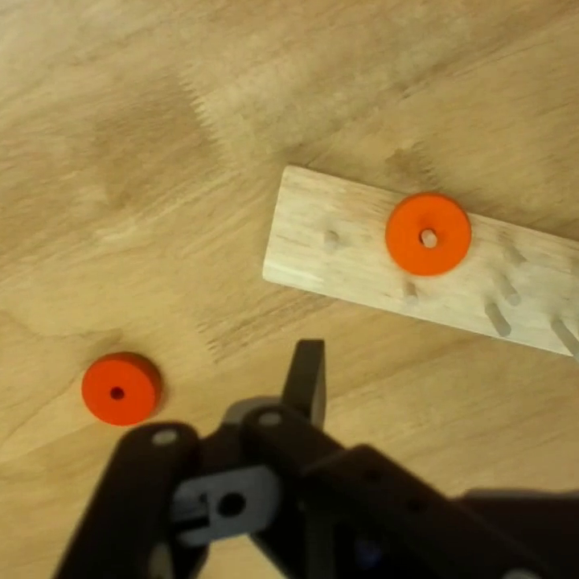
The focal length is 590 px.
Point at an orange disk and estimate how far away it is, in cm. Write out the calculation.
Position in the image: (448, 243)
Edges: (384, 234), (471, 234)
Size in pixels = 471 - 384 = 87 px
Actual size ≈ 3.9 cm
Depth = focal length × actual size / size in pixels = 590 × 3.9 / 87 = 26.4 cm
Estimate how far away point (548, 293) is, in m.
0.284
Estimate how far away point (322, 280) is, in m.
0.278
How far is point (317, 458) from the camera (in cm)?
9.7
